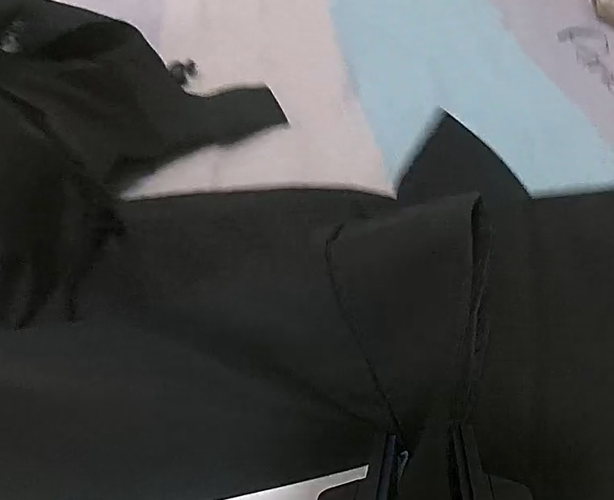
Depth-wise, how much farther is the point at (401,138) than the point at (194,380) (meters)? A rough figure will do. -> 0.13 m
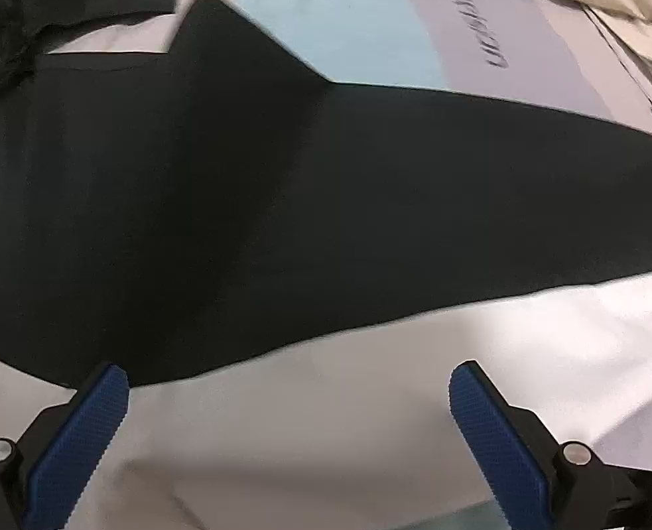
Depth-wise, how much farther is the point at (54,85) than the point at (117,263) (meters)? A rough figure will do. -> 0.04 m
